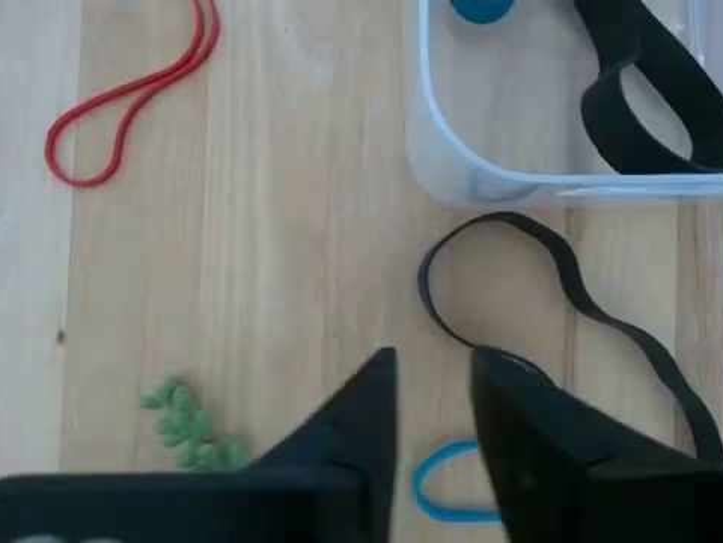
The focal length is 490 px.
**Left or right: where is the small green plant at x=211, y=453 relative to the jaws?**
Left.

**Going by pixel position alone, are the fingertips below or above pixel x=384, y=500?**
Above.

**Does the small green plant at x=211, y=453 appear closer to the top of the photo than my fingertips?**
No.

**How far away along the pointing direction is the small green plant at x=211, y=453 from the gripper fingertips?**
About 1.7 in.

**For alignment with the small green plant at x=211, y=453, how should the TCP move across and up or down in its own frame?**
Left: 2.8 in / down: 2.5 in.

